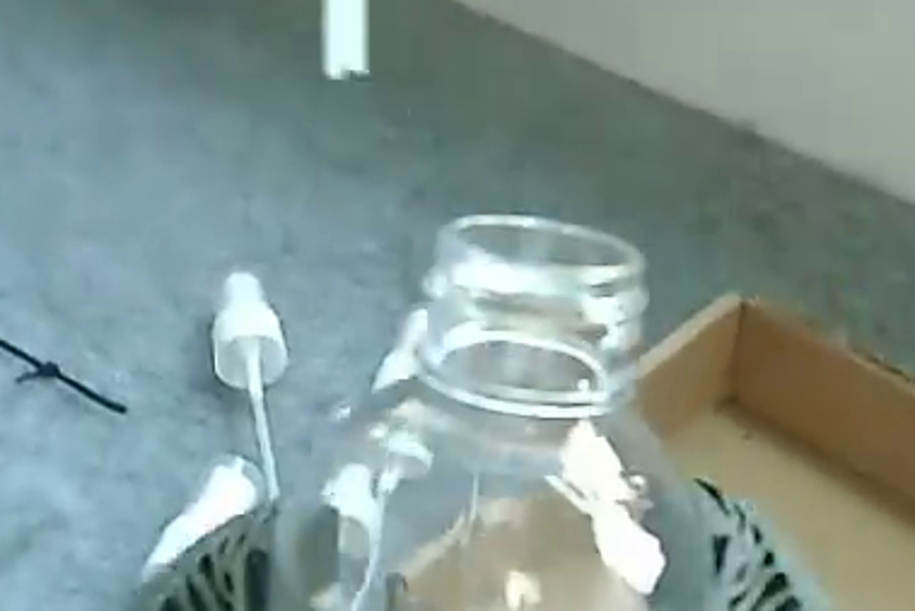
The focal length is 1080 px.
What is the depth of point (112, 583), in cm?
29.2
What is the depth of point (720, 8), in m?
0.497
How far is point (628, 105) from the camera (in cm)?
51.9
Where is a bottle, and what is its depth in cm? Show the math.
Pixel: (493, 568)
Endpoints: (273, 539), (711, 571)
Size in the image = √((711 - 273)² + (571 - 539)²) = 439 px
True size ≈ 4.2 cm
Distance from the camera = focal length × true size / size in the image = 1080 × 4.2 / 439 = 10.3 cm
